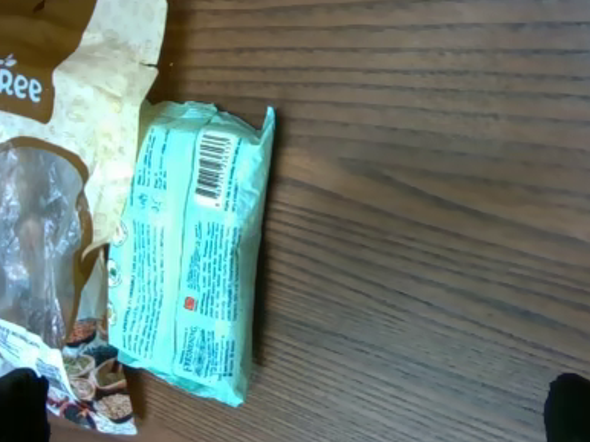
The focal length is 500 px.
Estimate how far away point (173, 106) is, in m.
0.213
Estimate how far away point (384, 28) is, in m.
0.178
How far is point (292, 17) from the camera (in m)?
0.191
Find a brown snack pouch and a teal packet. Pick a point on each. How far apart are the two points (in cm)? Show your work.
Brown snack pouch: at (35, 58), depth ≈ 21.0 cm
Teal packet: at (185, 239), depth ≈ 20.6 cm
Gap in the image plane ≈ 10.1 cm
Depth gap = 21.0 − 20.6 = 0.4 cm
Straight-line distance = √(gap in the image plane² + depth gap²) = √(10.1² + 0.4²) = 10.1 cm
